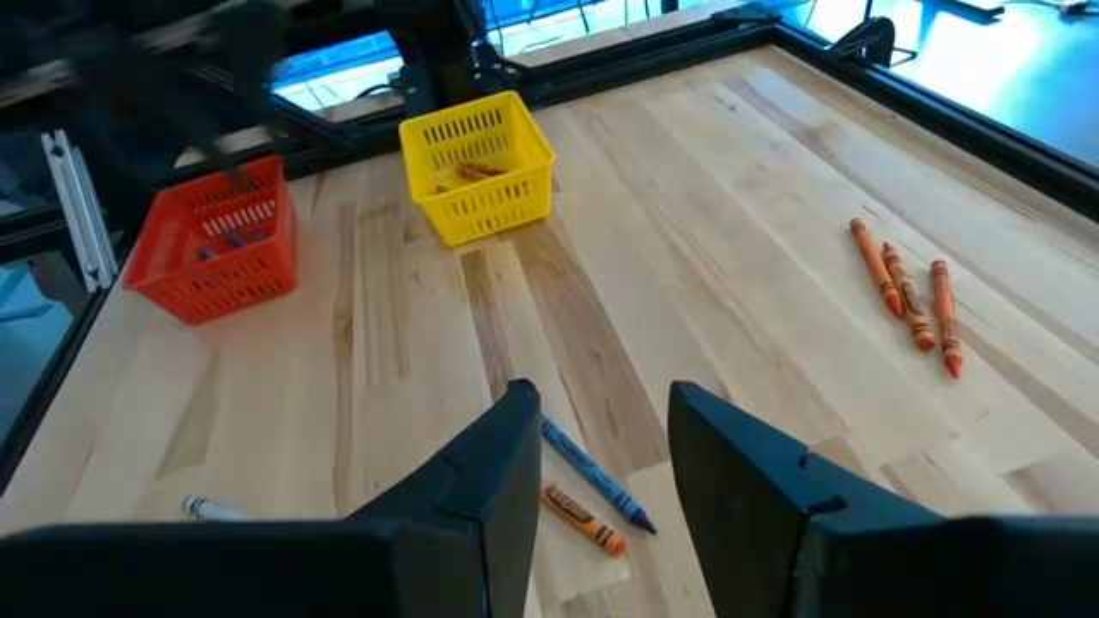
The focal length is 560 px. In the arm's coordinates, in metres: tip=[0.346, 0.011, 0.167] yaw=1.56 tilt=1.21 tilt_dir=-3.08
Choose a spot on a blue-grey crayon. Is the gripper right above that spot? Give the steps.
Blue-grey crayon: at (605, 483)
Going straight down, the gripper lands: below the picture
Error right in the picture ≈ -0.020 m
Error up in the picture ≈ 0.084 m
Picture right, in the arm's axes = (cos(yaw), sin(yaw)) = (cos(1.56), sin(1.56)) = (0.011, 1.000)
Picture up, in the arm's axes = (-sin(yaw), cos(yaw)) = (-1.000, 0.011)
Move = error right × picture right + error up × picture up = -0.020 × (0.011, 1.000) + 0.084 × (-1.000, 0.011) = (-0.084, -0.019) m
New position = tip + move = (0.346, 0.011) + (-0.084, -0.019) = (0.262, -0.008) m
Length of the move = √((-0.084)² + (-0.019)²) = 0.086 m
Lined up (within 0.02 m)? 0.086 ≥ 0.02, so no
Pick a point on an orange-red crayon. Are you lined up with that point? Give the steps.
Orange-red crayon: at (917, 323)
Going straight down, the gripper lands: below the picture
Error right in the picture ≈ 0.167 m
Error up in the picture ≈ 0.166 m
Picture right, in the arm's axes = (cos(yaw), sin(yaw)) = (cos(1.56), sin(1.56)) = (0.011, 1.000)
Picture up, in the arm's axes = (-sin(yaw), cos(yaw)) = (-1.000, 0.011)
Move = error right × picture right + error up × picture up = 0.167 × (0.011, 1.000) + 0.166 × (-1.000, 0.011) = (-0.164, 0.169) m
New position = tip + move = (0.346, 0.011) + (-0.164, 0.169) = (0.182, 0.180) m
Length of the move = √((-0.164)² + 0.169²) = 0.235 m
Lined up (within 0.02 m)? 0.235 ≥ 0.02, so no
